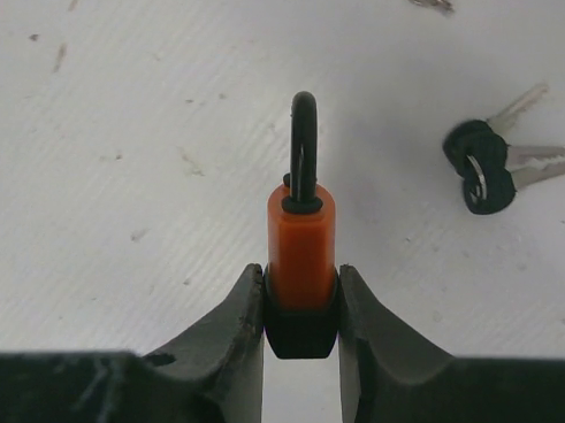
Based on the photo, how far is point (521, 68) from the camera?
0.654ft

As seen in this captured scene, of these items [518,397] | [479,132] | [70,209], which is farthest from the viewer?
[70,209]

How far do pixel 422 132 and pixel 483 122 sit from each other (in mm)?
28

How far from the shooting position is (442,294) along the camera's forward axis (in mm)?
221

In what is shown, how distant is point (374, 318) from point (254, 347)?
2.7 centimetres

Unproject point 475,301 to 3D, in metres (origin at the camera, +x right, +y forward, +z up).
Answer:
(0.098, 0.219, -0.046)

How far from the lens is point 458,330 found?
223mm

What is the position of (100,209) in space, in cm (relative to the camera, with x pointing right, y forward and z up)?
(-9.6, 24.3, 0.1)

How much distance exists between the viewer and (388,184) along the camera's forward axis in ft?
0.71

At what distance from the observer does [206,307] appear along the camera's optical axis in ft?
0.80

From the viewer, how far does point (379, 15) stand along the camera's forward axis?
206 mm

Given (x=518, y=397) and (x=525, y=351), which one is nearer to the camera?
(x=518, y=397)

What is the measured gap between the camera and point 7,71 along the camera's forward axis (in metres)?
0.24

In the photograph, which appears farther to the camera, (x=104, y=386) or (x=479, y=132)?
(x=479, y=132)

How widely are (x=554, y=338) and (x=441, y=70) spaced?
0.14 meters

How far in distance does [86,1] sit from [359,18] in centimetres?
13.4

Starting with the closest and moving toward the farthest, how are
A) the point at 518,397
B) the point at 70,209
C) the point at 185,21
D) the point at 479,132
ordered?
the point at 518,397 → the point at 479,132 → the point at 185,21 → the point at 70,209

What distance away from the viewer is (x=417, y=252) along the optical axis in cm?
22.0

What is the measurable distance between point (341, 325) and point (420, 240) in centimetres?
11.3

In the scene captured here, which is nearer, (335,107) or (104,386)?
(104,386)

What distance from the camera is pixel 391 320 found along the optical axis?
0.10m

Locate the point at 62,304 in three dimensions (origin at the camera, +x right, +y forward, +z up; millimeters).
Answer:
(-123, 256, -52)

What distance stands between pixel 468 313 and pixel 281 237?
0.485 ft
